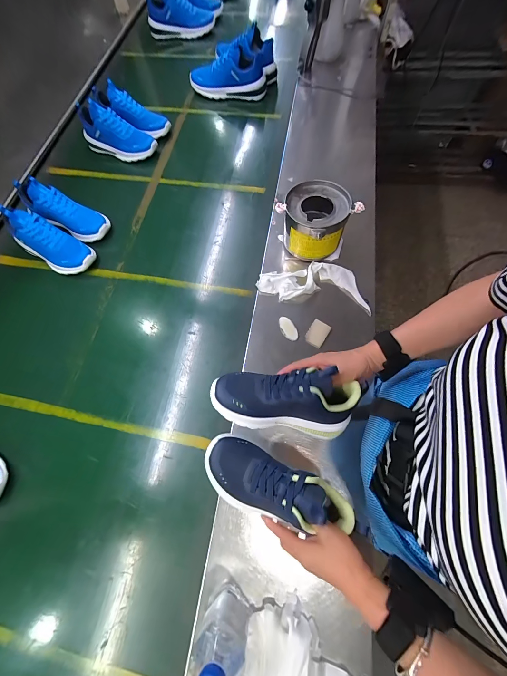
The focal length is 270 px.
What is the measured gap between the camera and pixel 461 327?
13.73 inches

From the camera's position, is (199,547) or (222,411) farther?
(199,547)

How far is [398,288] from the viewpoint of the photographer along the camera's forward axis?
134.1 centimetres

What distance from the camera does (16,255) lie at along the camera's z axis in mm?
738

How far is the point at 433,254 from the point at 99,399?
1638 millimetres

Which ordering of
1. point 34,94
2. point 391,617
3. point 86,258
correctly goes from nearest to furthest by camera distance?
1. point 391,617
2. point 86,258
3. point 34,94

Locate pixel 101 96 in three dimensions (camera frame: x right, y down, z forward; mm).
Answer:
(-463, -738, 835)

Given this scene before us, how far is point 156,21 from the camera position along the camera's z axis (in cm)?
109.2

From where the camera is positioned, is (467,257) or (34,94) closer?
(34,94)

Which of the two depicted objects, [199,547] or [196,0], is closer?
[199,547]

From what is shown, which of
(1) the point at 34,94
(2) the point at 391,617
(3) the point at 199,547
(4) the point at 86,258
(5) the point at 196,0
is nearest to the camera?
(2) the point at 391,617

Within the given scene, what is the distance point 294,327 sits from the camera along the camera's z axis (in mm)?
594

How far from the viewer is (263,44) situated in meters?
0.90

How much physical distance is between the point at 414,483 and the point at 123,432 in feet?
1.67

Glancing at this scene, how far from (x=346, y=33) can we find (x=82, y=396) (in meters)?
1.59

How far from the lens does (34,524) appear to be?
19.55 inches

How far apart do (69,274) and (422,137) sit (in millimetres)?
1799

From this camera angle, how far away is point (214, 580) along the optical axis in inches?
17.00

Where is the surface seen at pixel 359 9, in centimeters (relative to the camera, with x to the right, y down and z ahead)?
(39.6, -122.9, 102.4)

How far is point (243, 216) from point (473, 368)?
0.64 meters

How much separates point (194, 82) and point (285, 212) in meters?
0.76

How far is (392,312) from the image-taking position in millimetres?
1339

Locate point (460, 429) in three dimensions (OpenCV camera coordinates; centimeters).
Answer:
(19.9, 8.8, 26.2)
